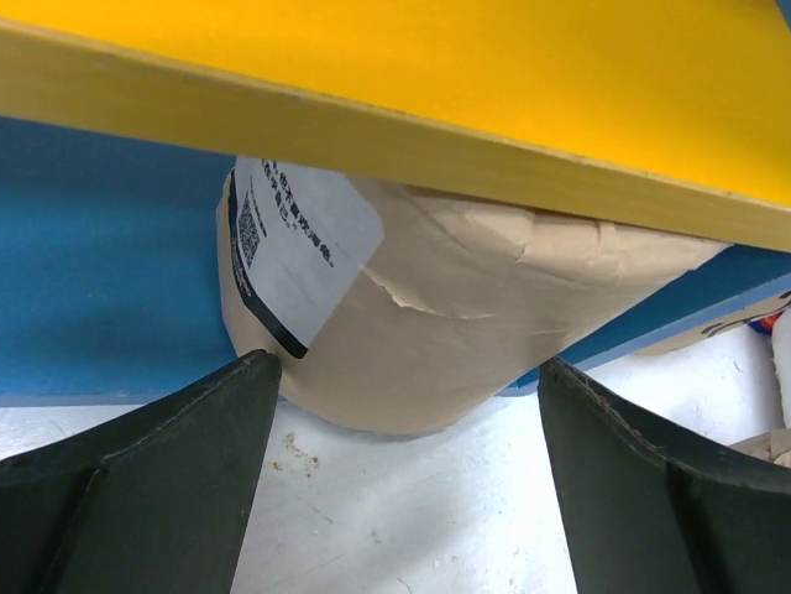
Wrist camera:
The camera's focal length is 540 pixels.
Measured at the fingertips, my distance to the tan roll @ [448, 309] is 54 mm.
